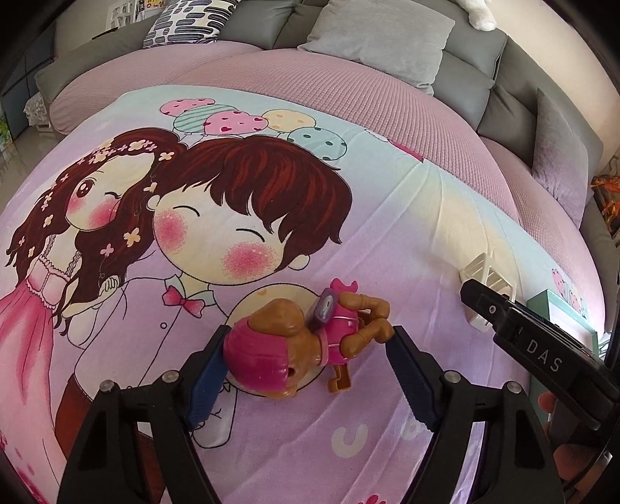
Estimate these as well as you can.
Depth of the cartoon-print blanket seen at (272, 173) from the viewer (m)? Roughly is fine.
I'd estimate 0.17 metres.
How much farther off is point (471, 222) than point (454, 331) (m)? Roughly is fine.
About 0.06 metres further away.
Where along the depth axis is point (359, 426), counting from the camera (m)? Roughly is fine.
Roughly 0.11 metres.
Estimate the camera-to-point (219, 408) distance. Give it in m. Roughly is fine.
About 0.10 metres.
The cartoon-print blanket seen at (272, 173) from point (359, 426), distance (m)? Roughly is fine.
Looks like 0.18 metres.
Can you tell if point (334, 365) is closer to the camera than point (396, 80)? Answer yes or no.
Yes
